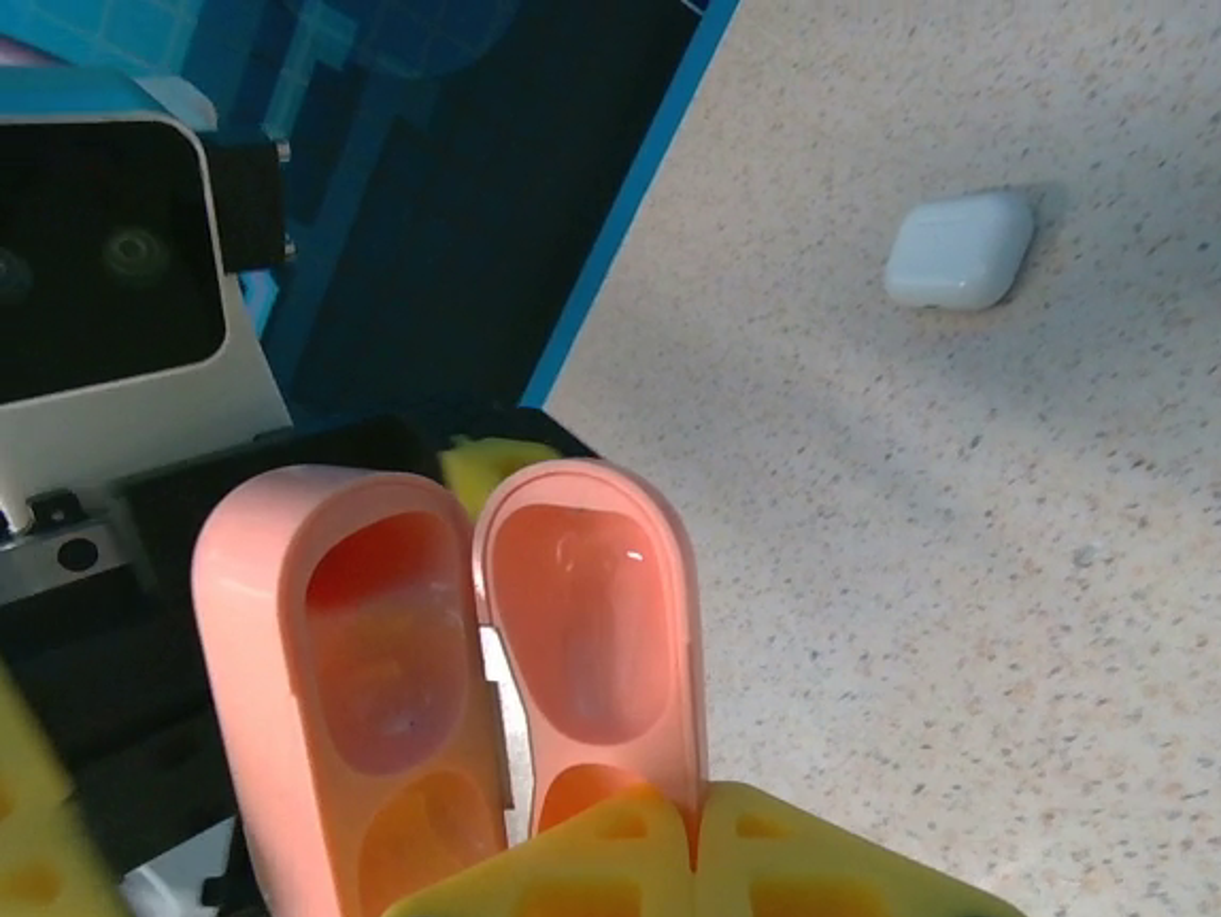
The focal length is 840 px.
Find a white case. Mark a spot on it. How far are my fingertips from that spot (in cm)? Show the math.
Where the fingertips would meet: pixel (696, 828), depth ≈ 9.3 cm
White case: pixel (962, 249), depth ≈ 30.9 cm
Ahead = object depth - fingertip depth = 30.9 - 9.3 = 21.6 cm
Right of the fingertips ≈ 10.3 cm
Down from the fingertips ≈ -13.5 cm
Straight-line distance = √(ahead² + right² + down²) = √(21.6² + 10.3² + (-13.5)²) = 27.5 cm
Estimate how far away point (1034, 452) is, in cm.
28.3
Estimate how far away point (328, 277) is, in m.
0.627
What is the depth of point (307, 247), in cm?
61.3
